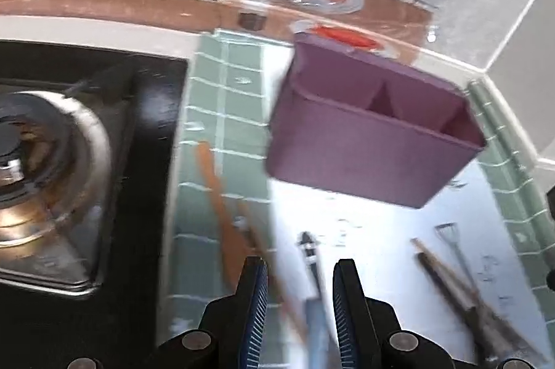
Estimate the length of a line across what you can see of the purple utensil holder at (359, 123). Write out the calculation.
Actual size: about 13.5 cm
Opposite edges: (358, 196), (398, 62)
Apparent size = sqrt((398 - 358)^2 + (196 - 62)^2) = 140 px
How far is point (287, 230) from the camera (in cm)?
32.0
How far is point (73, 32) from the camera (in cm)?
39.2
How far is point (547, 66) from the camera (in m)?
0.449
